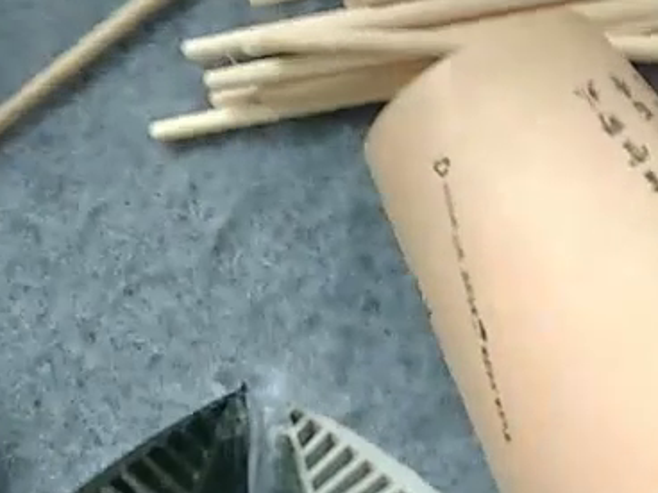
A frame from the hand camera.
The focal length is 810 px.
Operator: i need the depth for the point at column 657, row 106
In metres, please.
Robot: The camera is 0.146 m from the point at column 657, row 106.
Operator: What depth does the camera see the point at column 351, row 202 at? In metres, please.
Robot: Its depth is about 0.208 m.
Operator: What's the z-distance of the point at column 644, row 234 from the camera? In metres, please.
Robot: Maybe 0.132 m.
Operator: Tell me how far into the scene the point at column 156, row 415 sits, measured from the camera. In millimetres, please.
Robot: I'd say 224 mm.
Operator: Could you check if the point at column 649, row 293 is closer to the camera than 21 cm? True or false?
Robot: True
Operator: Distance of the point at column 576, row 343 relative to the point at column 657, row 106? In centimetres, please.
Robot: I'd say 4.6 cm.
